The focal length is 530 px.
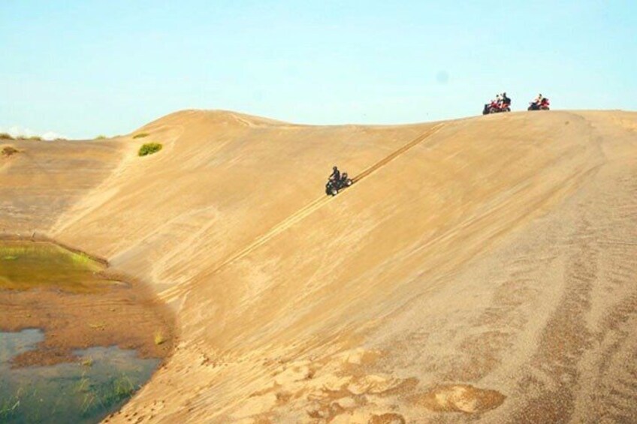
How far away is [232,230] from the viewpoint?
88.4ft

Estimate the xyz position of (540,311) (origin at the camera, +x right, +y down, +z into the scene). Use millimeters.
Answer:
(3237, 1457, 7754)

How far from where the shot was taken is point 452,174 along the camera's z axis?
23156 millimetres

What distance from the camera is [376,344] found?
27.4 ft

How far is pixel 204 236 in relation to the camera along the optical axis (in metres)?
27.6

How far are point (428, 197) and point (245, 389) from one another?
1400cm

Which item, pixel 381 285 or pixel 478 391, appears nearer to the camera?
pixel 478 391

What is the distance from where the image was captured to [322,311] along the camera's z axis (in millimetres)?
13422

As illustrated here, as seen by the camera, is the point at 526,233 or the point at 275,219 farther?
the point at 275,219

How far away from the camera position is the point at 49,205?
3928 centimetres

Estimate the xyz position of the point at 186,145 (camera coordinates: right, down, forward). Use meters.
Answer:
(-12.13, -6.08, 48.91)

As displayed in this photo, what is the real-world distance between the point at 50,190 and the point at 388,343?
39.8 meters

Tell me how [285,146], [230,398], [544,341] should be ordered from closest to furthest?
[544,341] → [230,398] → [285,146]

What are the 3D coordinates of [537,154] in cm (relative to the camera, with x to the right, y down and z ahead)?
(864, -225, 2097)

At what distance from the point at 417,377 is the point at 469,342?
102cm

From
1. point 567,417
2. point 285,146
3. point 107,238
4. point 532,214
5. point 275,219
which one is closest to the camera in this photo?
point 567,417

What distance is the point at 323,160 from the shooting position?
33.0 meters

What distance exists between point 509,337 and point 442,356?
948 millimetres

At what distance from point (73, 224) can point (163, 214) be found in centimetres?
848

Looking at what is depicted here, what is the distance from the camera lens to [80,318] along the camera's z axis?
1938cm

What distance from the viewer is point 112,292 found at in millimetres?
23156

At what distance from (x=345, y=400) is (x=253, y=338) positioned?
749cm

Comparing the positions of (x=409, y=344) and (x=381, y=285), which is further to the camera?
(x=381, y=285)
